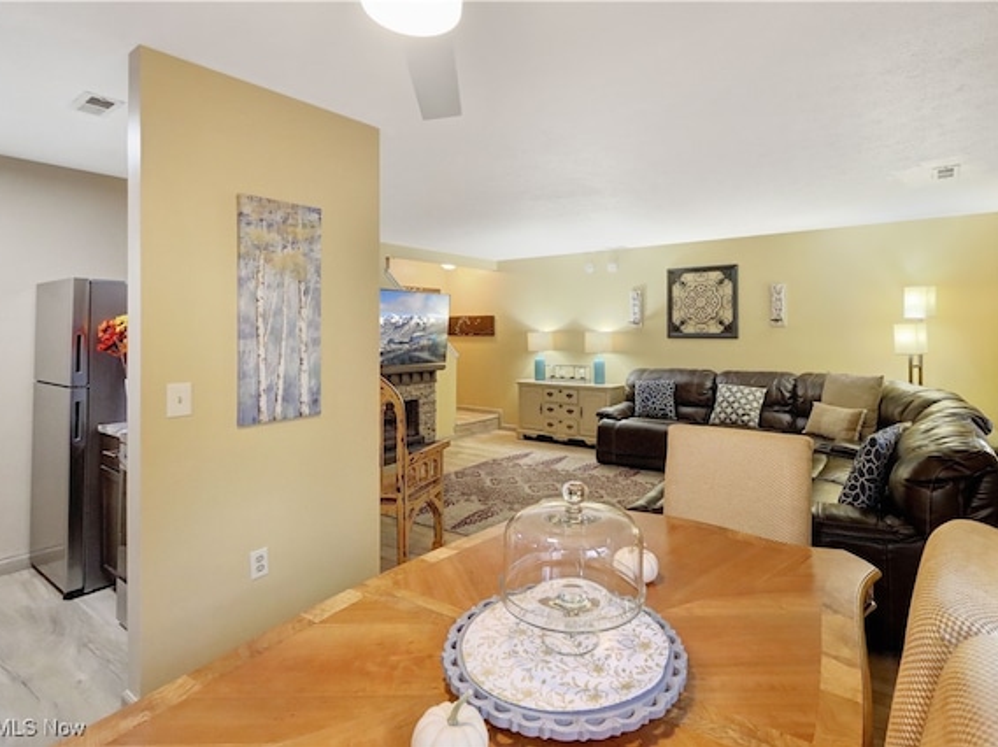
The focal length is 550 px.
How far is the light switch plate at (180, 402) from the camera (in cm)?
200.6
